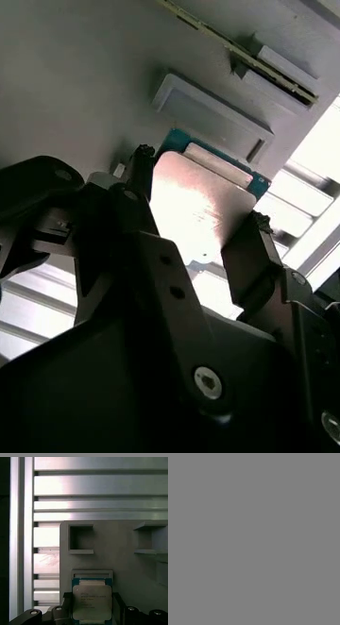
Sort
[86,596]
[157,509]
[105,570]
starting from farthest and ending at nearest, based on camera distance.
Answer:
[157,509]
[105,570]
[86,596]

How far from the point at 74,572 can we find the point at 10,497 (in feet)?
0.494

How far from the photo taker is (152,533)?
0.200 m

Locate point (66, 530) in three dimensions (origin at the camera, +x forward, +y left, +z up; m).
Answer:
(0.166, 0.021, 0.012)

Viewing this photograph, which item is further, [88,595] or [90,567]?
[90,567]

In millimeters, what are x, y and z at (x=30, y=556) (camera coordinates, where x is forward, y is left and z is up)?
(210, 81, -23)

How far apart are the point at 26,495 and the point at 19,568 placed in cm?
11.2

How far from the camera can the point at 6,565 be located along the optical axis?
103.1 cm

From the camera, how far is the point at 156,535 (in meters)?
0.189

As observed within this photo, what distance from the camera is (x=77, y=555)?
0.666 ft

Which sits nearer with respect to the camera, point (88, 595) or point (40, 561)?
point (88, 595)

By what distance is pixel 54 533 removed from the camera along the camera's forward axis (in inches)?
8.32

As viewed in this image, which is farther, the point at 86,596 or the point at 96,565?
the point at 96,565

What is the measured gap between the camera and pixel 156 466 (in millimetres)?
215

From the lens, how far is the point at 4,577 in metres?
1.026

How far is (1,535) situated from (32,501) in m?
0.995

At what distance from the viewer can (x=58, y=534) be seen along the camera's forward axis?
211mm

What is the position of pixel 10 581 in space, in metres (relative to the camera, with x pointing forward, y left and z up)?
(0.207, 0.112, -0.061)

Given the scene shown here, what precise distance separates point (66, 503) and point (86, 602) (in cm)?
14.4

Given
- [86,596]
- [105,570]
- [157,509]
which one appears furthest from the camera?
[157,509]

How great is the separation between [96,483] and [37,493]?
0.303 feet

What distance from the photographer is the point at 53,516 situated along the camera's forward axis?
0.698 feet

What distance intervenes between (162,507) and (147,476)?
53 mm
